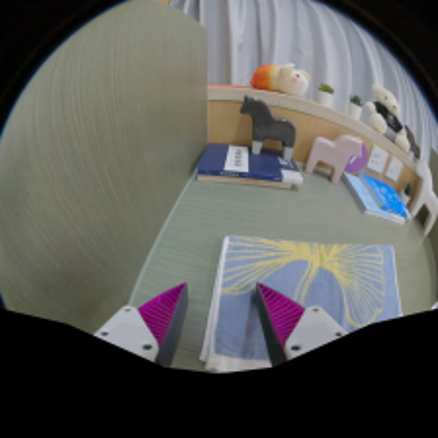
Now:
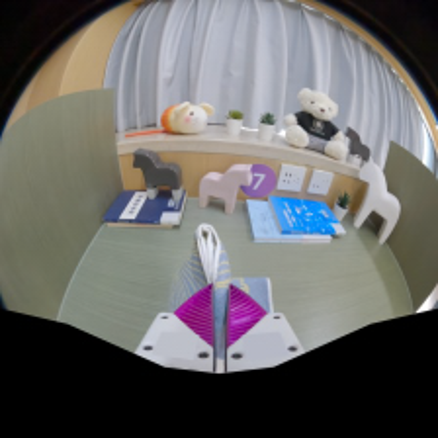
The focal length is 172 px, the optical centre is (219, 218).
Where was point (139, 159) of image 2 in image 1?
[249, 105]
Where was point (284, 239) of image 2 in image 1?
[382, 214]
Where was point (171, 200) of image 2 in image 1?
[280, 158]
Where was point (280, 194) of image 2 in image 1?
[368, 172]
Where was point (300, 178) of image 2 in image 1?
[383, 161]
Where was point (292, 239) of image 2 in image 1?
[386, 215]
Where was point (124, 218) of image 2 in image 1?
[231, 169]
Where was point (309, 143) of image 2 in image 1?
[387, 132]
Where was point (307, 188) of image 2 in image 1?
[386, 172]
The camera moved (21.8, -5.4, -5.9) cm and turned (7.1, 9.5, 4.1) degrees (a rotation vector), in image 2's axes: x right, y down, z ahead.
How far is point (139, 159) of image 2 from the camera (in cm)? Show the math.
In image 1: (249, 105)
Lens distortion: too large to triangulate
Depth by eye ≈ 41.1 cm
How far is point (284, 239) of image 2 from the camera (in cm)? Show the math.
In image 1: (382, 214)
Lens distortion: too large to triangulate
Depth by eye ≈ 42.1 cm
